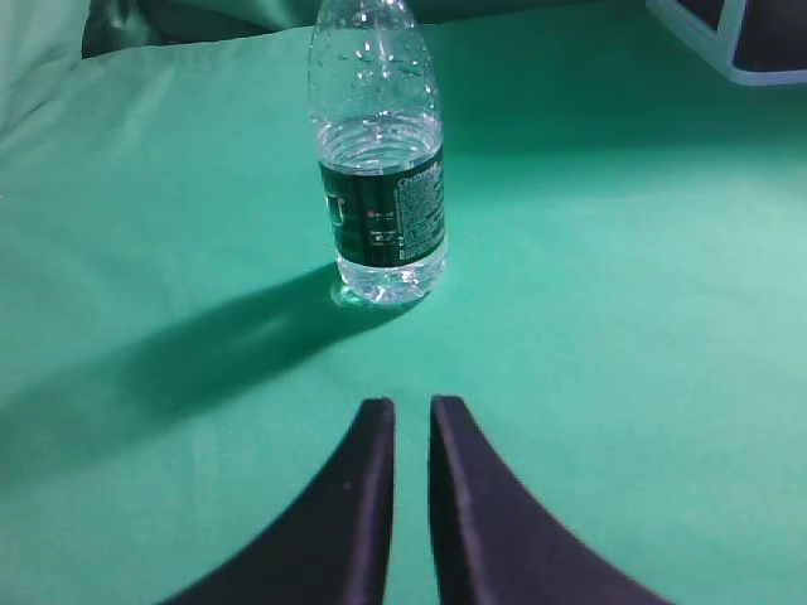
Is the bottle near x=373, y=97 within a radius of 10 centimeters around the gripper fingertips?
=> nope
